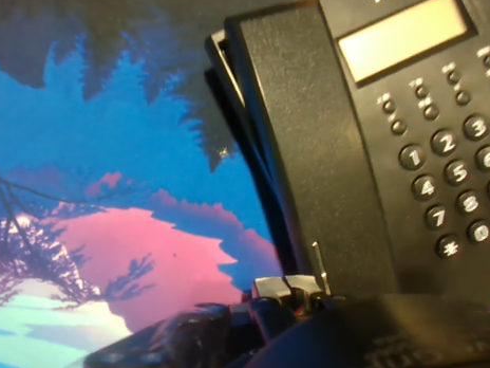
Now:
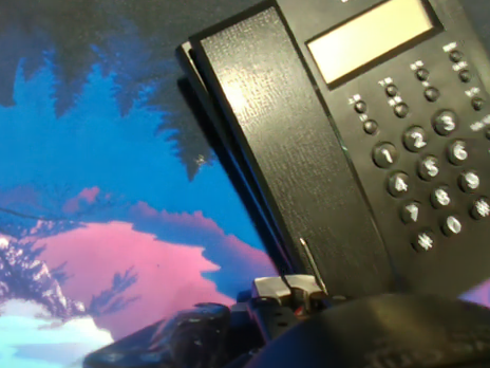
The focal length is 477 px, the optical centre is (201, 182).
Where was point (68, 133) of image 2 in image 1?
[94, 118]
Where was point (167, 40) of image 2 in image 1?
[196, 32]
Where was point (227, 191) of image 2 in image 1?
[248, 185]
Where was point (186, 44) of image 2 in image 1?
[218, 34]
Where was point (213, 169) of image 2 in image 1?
[236, 162]
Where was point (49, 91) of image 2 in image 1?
[78, 75]
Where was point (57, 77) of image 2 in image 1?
[87, 62]
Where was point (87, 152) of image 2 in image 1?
[111, 138]
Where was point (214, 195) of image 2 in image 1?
[235, 187]
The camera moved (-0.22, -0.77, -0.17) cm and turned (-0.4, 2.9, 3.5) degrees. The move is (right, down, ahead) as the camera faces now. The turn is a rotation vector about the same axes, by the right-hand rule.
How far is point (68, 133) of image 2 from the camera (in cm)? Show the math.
In image 1: (94, 118)
Lens distortion: small
Corrected for the turn = (94, 118) rotated by (0.4, -2.9, -3.5) degrees = (64, 121)
Parallax in y = 121 - 133 = -12 px
Pixels from centre = 121 - 182 = -61 px
Depth = (focal length × move down - pixels from centre × move ahead) / parallax = (477 × (-0.77) - (-61) × (-0.17)) / (-12) = (-367.29 - 10.37) / (-12) = -377.66 / (-12) = 31.5 cm
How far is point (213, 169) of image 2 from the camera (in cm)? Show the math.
In image 1: (236, 162)
Lens distortion: small
Corrected for the turn = (236, 162) rotated by (0.4, -2.9, -3.5) degrees = (210, 157)
Parallax in y = 157 - 169 = -12 px
Pixels from centre = 157 - 182 = -25 px
Depth = (focal length × move down - pixels from centre × move ahead) / parallax = (477 × (-0.77) - (-25) × (-0.17)) / (-12) = (-367.29 - 4.25) / (-12) = -371.54 / (-12) = 31.0 cm
